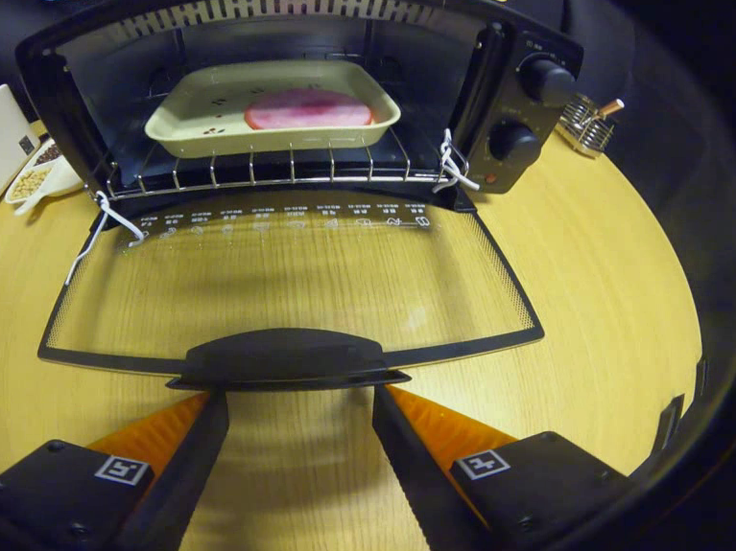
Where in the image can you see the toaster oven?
(287, 95)

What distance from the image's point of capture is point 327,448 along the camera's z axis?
14.5 centimetres

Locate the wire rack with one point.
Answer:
(268, 170)

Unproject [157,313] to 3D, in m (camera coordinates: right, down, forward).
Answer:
(-0.128, 0.029, 0.161)

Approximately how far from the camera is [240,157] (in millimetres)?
171

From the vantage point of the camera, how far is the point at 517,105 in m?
0.163

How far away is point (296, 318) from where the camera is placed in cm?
18.0

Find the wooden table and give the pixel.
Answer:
(594, 296)

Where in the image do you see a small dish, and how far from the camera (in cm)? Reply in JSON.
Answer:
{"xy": [37, 181], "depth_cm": 17.6}

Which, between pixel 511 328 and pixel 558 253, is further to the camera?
pixel 558 253

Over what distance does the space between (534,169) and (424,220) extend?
0.202 metres

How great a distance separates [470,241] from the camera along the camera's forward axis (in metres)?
0.238

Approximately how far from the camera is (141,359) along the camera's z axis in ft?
0.467

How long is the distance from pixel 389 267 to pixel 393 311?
36mm

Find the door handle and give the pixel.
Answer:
(284, 358)

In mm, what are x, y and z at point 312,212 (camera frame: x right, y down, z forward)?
(-40, -53, 223)

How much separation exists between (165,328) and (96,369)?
2.39 inches

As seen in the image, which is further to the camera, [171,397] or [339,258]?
[339,258]

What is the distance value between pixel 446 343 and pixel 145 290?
0.198m

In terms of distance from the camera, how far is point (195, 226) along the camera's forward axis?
0.199 metres

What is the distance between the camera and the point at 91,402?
12.1 centimetres

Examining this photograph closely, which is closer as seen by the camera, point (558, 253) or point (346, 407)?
point (346, 407)
